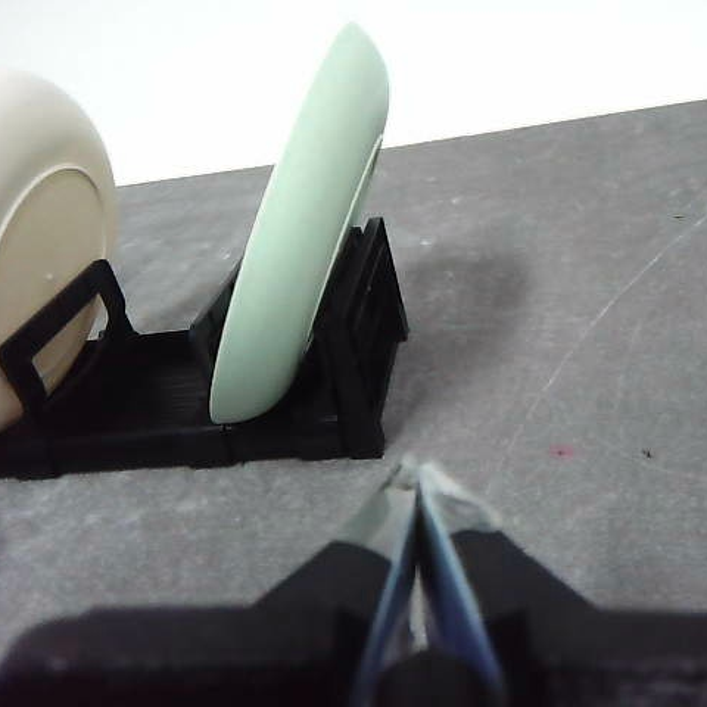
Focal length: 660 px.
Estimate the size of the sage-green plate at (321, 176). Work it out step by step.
Physical size ≈ 17.2 cm
Opposite edges: (225, 422), (373, 47)
Apparent size = √((373 − 225)² + (422 − 47)²) = 403 px
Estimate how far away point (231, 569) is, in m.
0.283
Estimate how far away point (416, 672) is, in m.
0.132
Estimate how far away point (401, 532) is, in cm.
10.0
